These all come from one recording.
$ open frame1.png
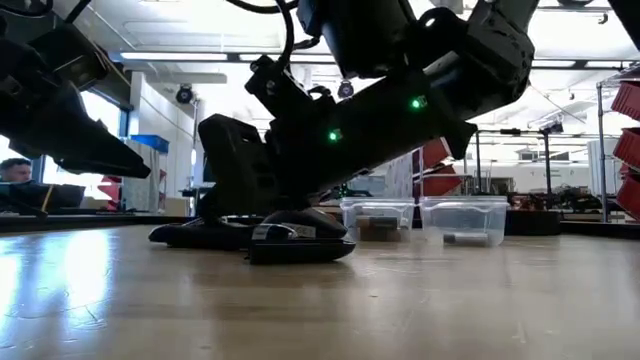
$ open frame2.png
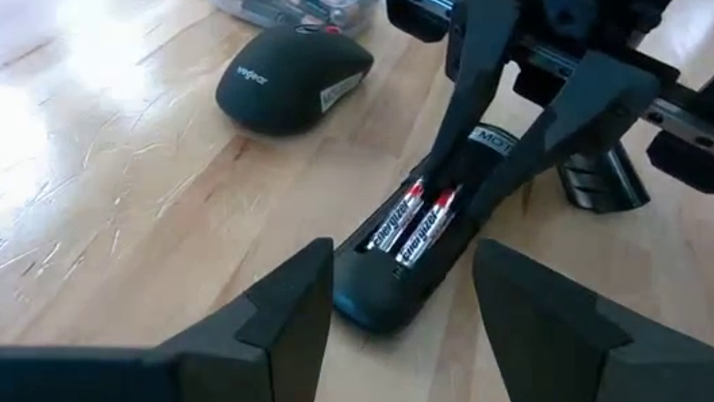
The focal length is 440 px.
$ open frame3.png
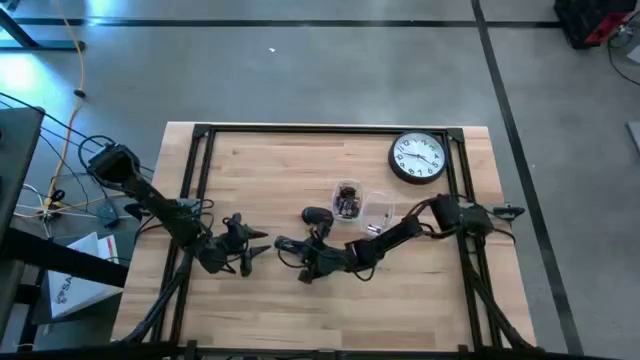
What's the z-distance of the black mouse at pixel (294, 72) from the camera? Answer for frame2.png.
23.5 centimetres
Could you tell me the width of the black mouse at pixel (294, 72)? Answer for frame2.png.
5.7 centimetres
